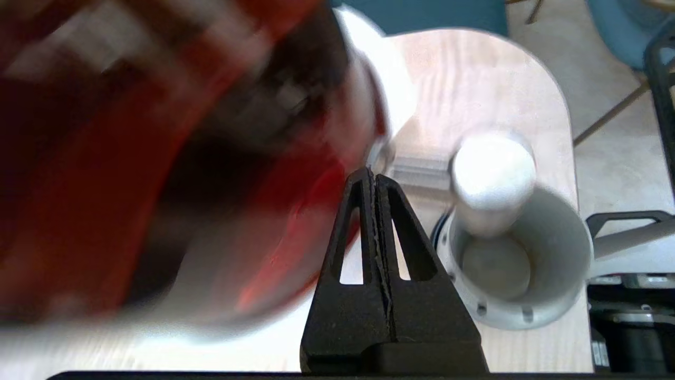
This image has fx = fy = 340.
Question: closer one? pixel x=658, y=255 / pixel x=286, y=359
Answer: Out of pixel x=658, y=255 and pixel x=286, y=359, closest to the camera is pixel x=286, y=359.

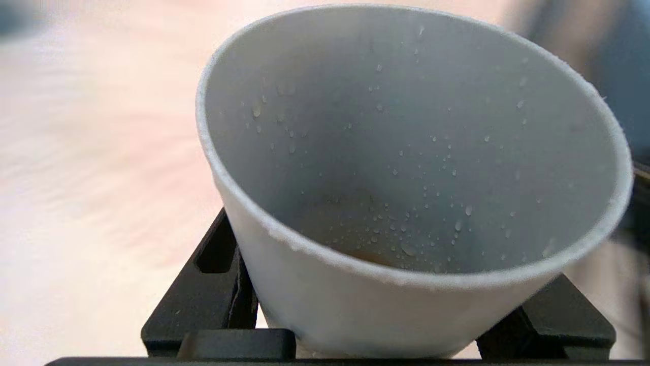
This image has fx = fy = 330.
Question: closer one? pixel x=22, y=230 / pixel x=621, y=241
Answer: Out of pixel x=22, y=230 and pixel x=621, y=241, closest to the camera is pixel x=22, y=230.

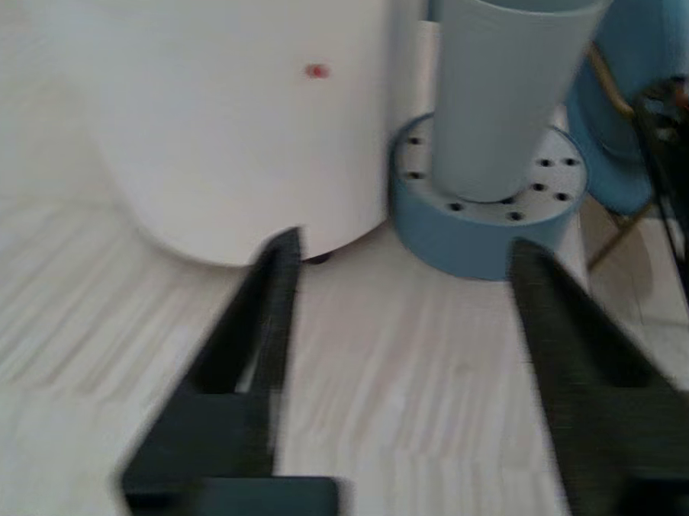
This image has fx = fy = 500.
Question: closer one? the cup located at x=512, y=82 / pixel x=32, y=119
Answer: Out of the cup located at x=512, y=82 and pixel x=32, y=119, closest to the camera is the cup located at x=512, y=82.

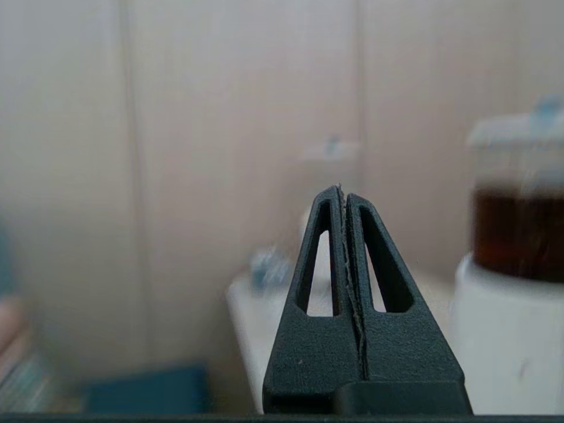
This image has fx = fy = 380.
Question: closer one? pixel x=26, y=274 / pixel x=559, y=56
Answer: Out of pixel x=26, y=274 and pixel x=559, y=56, closest to the camera is pixel x=26, y=274.

